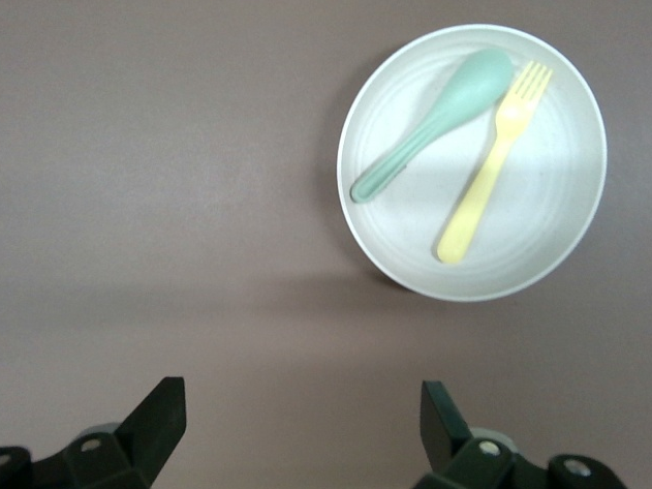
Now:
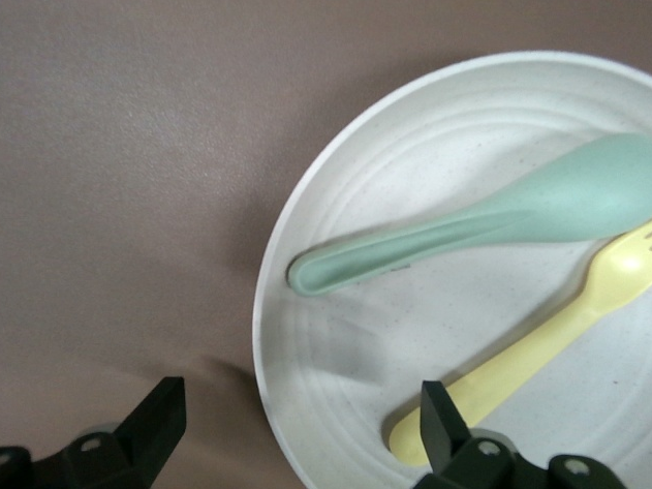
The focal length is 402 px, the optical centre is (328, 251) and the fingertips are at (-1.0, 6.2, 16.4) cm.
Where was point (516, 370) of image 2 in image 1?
[483, 192]
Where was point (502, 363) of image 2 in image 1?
[474, 192]
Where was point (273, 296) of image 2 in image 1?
[350, 208]
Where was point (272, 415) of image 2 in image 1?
[377, 261]
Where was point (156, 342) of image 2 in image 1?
[299, 267]
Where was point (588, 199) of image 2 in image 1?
[472, 91]
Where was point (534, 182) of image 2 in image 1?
[445, 95]
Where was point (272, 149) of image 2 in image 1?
[315, 144]
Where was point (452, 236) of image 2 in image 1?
[419, 141]
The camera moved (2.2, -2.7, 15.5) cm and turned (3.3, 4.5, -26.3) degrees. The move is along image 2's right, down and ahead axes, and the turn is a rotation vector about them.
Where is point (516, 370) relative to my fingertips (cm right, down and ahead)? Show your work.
Same point in image 1: (483, 192)
Lens distortion: small
Corrected for the turn = (483, 192) rotated by (-3.3, -4.5, 26.3) degrees = (453, 281)
Parallax in y = 281 - 370 = -89 px
Pixels from centre = 281 - 251 = 30 px
Depth = (focal length * move down - pixels from centre * move ahead) / parallax = (402 * (-2.7) - 30 * 15.5) / (-89) = (-1085.4 - 465) / (-89) = -1550.4 / (-89) = 17.4 cm
Right of the camera = (x - centre x) * depth / focal length = (516 - 328) * 17.4 / 402 = 8.1 cm
Down from the camera = (y - centre y) * depth / focal length = (370 - 251) * 17.4 / 402 = 5.2 cm
Offset = (right, down, depth) - fingertips = (8.1, 5.2, 17.4) - (-1.0, 6.2, 16.4) = (9.1, -1.0, 1.0) cm
Between the fingers? no
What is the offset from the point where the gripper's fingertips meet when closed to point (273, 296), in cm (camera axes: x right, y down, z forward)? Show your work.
Same point in image 1: (350, 208)
Lens distortion: small
Corrected for the turn = (350, 208) rotated by (-3.3, -4.5, 26.3) degrees = (331, 238)
Parallax in x = 331 - 273 = 58 px
Pixels from centre = 331 - 328 = 3 px
Depth = (focal length * move right - pixels from centre * move ahead) / parallax = (402 * 2.2 - 3 * 15.5) / 58 = (884.4 - 46.5) / 58 = 837.9 / 58 = 14.4 cm
Right of the camera = (x - centre x) * depth / focal length = (273 - 328) * 14.4 / 402 = -2.0 cm
Down from the camera = (y - centre y) * depth / focal length = (296 - 251) * 14.4 / 402 = 1.6 cm
Offset = (right, down, depth) - fingertips = (-2.0, 1.6, 14.4) - (-1.0, 6.2, 16.4) = (-1.0, -4.6, -2.0) cm
Between the fingers? no
